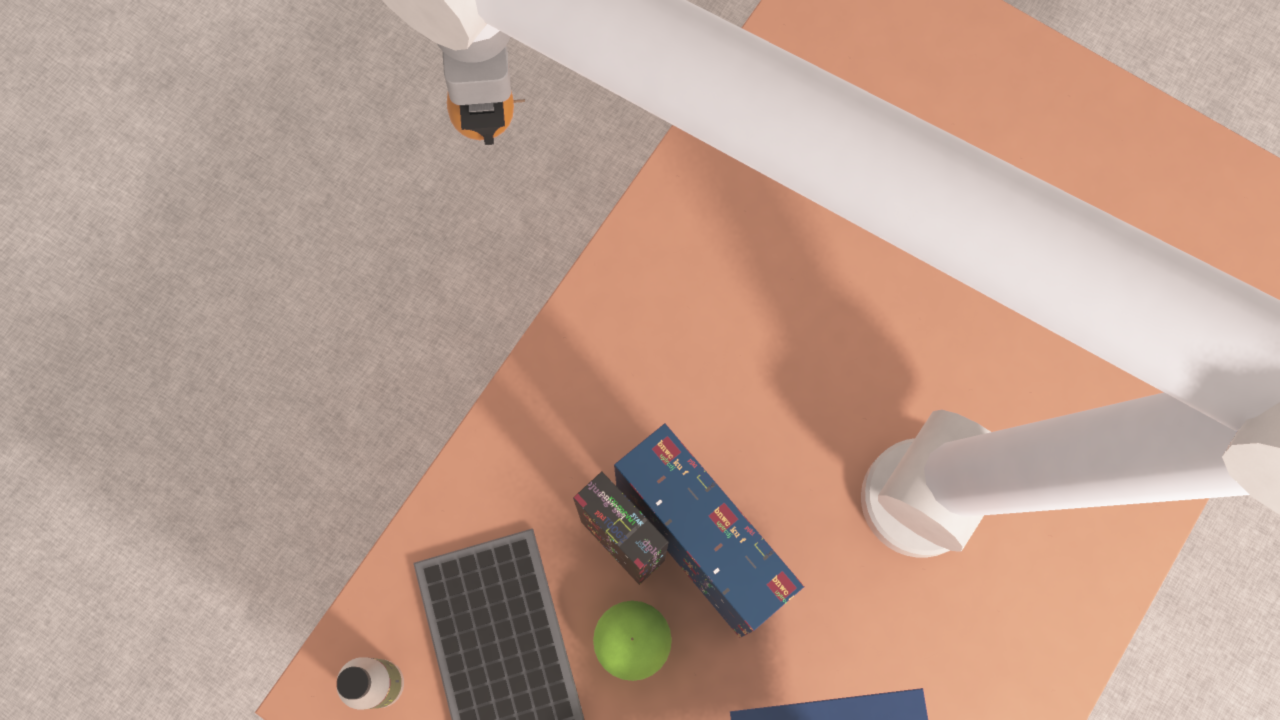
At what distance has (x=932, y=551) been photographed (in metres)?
1.32

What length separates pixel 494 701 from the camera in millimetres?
1303

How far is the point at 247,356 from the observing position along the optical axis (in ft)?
6.71

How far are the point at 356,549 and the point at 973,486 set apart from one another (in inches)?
45.24

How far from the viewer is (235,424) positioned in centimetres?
201.7

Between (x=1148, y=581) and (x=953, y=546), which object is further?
(x=1148, y=581)

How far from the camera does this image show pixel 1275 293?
4.683ft

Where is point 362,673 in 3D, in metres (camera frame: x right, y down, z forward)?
(-0.260, 0.293, 1.193)

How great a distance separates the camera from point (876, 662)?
1327mm

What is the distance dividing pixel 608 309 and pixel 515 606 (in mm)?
341

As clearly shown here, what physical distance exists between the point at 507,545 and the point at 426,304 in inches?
31.81

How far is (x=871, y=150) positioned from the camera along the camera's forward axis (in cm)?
73.5

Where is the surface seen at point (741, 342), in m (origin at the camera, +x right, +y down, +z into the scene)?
(0.112, -0.019, 1.412)

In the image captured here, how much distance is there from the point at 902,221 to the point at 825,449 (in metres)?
0.67

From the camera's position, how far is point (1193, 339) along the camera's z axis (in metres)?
0.67

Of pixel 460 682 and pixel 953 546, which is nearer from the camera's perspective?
pixel 953 546

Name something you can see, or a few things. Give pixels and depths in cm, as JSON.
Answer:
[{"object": "box", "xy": [706, 532], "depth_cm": 119.6}]
